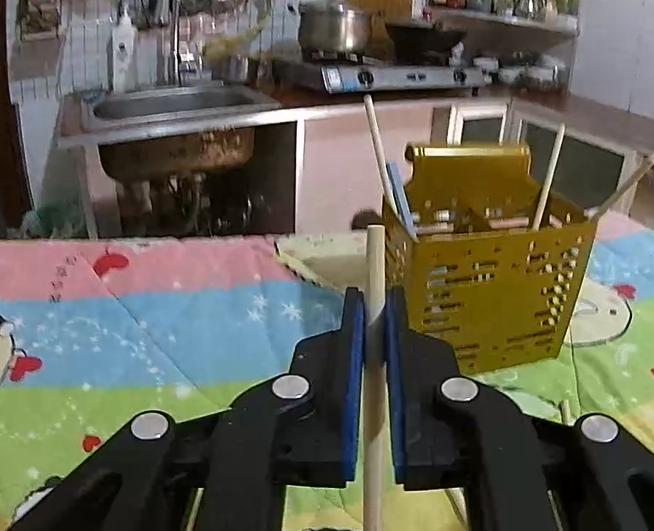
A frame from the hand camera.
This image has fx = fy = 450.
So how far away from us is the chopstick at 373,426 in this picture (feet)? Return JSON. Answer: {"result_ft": 0.4}
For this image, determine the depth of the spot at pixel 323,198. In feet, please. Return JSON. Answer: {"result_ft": 4.4}
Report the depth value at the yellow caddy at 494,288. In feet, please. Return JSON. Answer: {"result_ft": 1.0}
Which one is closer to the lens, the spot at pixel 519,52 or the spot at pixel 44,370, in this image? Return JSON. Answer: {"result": "spot at pixel 44,370"}
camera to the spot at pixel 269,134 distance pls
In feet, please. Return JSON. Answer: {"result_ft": 4.2}
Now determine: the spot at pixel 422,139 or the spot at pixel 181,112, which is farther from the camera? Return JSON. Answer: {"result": "spot at pixel 422,139"}
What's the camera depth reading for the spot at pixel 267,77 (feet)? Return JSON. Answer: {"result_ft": 4.8}
